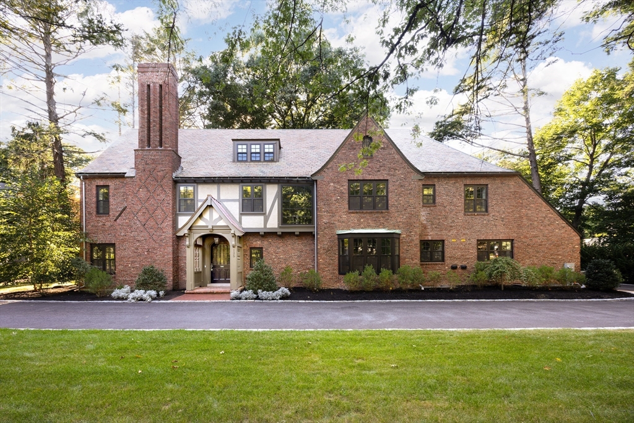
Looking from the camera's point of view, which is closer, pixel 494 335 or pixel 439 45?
pixel 439 45

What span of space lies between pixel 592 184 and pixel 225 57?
26.7 m

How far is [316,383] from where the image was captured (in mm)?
4969

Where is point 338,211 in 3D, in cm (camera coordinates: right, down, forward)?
(105, 0, 1641)

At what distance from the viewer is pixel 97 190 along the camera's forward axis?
55.1 feet

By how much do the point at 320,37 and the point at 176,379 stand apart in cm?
595

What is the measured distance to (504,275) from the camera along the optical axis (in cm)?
1580

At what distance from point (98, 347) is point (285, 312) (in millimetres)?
5536

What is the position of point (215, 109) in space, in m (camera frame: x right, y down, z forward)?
(-8.75, -8.77, 28.64)

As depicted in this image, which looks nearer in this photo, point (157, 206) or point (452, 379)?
point (452, 379)

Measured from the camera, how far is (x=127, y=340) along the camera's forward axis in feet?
23.4

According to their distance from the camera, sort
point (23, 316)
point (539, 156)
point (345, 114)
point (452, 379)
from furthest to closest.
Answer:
1. point (539, 156)
2. point (23, 316)
3. point (345, 114)
4. point (452, 379)

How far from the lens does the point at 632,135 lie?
21859 millimetres

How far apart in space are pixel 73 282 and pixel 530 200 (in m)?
24.6

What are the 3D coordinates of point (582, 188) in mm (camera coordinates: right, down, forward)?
(18614, -1604, 23344)

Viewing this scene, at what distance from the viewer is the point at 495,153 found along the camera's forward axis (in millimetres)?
26406

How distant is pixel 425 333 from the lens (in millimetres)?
7793

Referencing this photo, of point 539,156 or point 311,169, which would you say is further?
point 539,156

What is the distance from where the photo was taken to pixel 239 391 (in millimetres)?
4707

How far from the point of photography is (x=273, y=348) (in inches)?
258

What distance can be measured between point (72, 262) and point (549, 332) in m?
18.3

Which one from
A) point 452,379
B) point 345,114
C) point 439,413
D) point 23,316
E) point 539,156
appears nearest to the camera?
point 439,413

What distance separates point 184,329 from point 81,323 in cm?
370
